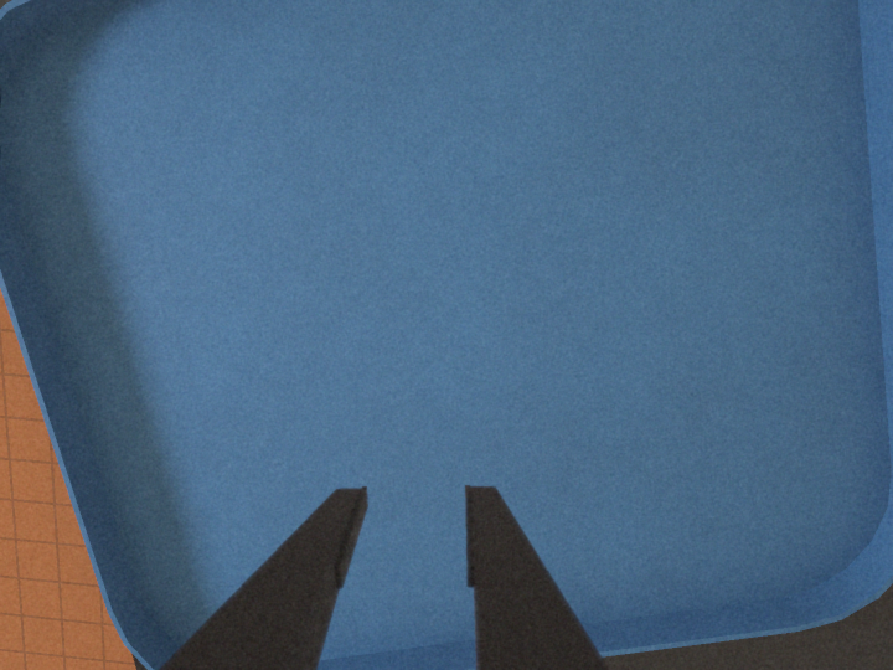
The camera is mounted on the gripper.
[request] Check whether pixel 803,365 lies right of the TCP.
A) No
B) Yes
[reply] B
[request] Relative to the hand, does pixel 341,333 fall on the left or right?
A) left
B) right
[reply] A
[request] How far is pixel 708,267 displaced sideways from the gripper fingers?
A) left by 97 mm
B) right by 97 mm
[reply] B
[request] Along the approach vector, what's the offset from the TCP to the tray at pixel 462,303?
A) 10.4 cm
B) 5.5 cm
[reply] A
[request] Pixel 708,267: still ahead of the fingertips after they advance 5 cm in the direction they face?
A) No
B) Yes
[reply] B
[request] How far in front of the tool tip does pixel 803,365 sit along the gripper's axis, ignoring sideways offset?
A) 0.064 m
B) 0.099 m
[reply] B
